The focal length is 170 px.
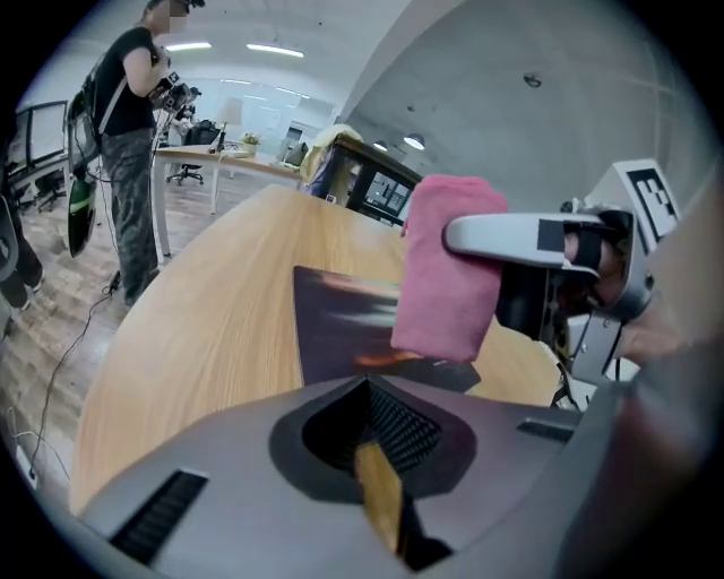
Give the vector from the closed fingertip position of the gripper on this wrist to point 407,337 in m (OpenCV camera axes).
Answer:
(0.024, -0.019, 0.007)

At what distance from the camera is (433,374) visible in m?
0.172

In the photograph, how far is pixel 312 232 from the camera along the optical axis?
31.7 cm

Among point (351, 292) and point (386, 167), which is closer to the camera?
point (351, 292)

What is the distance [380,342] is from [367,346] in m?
0.020

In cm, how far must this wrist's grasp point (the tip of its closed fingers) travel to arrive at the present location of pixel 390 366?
5.7

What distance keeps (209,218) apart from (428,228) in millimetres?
2267

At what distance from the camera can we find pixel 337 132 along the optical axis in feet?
1.702

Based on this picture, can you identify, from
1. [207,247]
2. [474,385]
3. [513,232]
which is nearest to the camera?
[513,232]

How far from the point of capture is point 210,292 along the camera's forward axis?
0.126 metres

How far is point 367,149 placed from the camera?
1.846ft

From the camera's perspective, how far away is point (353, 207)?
736 mm

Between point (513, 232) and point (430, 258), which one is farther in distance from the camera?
point (430, 258)

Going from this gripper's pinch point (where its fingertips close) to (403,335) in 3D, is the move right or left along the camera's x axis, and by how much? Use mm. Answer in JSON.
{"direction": "right", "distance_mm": 21}

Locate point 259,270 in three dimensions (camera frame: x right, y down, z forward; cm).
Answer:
(-11.8, -2.1, 17.7)

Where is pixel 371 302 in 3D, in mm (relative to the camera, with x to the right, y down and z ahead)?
(12, 18, 226)

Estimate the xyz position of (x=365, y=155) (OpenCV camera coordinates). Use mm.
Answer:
(14, -535, 574)

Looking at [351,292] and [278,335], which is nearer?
[278,335]

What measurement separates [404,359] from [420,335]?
0.074 m

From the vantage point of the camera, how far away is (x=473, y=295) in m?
0.101

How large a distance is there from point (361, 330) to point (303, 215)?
0.322 m

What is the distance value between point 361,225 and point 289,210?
0.226 m

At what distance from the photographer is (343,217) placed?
0.494 m

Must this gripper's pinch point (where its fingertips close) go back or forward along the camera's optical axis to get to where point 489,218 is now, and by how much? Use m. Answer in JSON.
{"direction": "back", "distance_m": 0.028}

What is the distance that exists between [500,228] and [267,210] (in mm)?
377

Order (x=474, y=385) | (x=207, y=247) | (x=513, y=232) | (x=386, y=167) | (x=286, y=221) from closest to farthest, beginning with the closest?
(x=513, y=232) < (x=207, y=247) < (x=474, y=385) < (x=286, y=221) < (x=386, y=167)

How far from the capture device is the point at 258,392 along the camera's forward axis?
0.092 m
